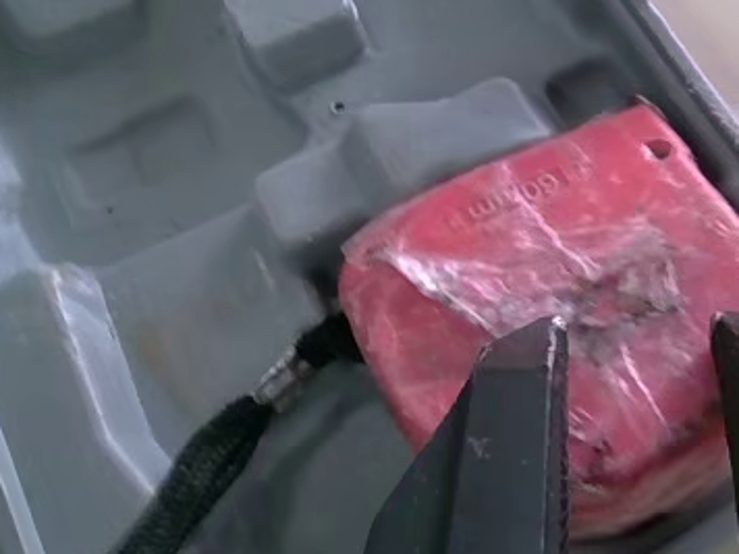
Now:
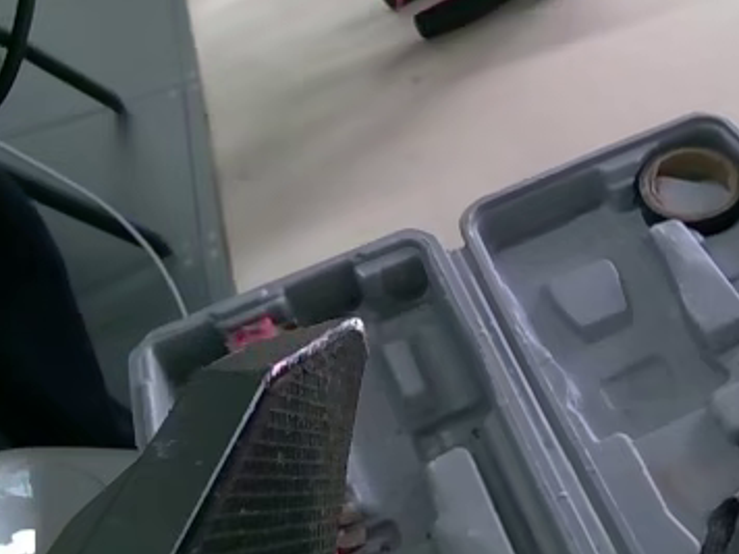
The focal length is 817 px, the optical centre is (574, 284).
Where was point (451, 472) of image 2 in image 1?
out of view
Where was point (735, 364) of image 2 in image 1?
[322, 113]
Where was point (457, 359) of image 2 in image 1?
out of view
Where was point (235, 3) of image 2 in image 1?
out of view
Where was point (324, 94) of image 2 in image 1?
out of view
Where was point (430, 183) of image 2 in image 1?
out of view
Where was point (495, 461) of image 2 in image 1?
out of view
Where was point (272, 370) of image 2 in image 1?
on the gripper
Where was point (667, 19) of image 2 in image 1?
out of view
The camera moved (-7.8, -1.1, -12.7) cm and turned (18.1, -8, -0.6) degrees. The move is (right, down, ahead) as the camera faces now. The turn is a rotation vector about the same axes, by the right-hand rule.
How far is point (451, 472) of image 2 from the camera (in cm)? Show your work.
Same point in image 1: out of view, so can't triangulate
Depth ~ 25.2 cm
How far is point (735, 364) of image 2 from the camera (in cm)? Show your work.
Same point in image 1: (322, 113)
Lens distortion: small
Without the rotation = (322, 113) rotated by (-18.1, 8, 0.6) degrees = (447, 374)
Parallax in x = 447 - 735 = -288 px
Pixels from centre = 447 - 574 = -127 px
Depth = (focal length * move right - pixels from centre * move ahead) / parallax = (817 * (-7.8) - (-127) * (-12.7)) / (-288) = (-6372.6 - 1612.9) / (-288) = -7985.5 / (-288) = 27.7 cm
